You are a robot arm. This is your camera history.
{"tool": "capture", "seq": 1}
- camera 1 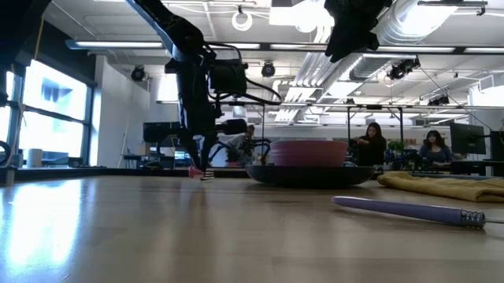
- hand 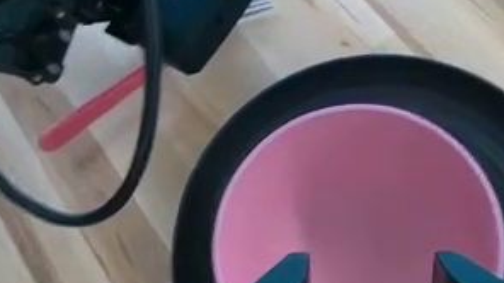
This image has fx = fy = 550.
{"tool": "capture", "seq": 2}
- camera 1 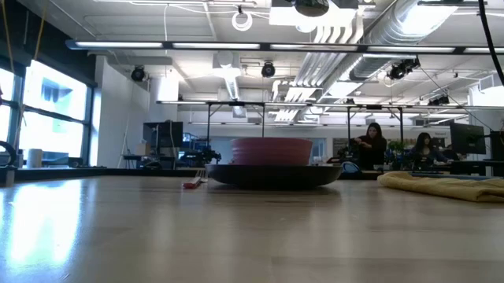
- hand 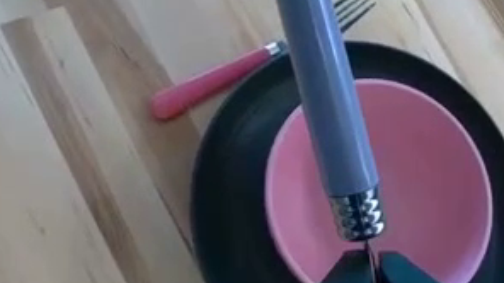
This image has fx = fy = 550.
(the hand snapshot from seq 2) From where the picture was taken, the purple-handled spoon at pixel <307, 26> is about 4.2 inches away.
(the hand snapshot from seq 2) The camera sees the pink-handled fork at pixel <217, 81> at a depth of 16.5 inches.
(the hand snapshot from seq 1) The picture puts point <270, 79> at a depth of 16.5 inches.
